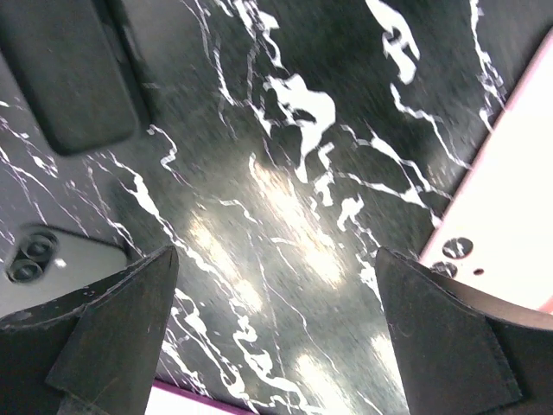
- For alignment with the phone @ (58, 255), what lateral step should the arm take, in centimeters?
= left: 17.2
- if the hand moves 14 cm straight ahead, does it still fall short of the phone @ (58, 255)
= no
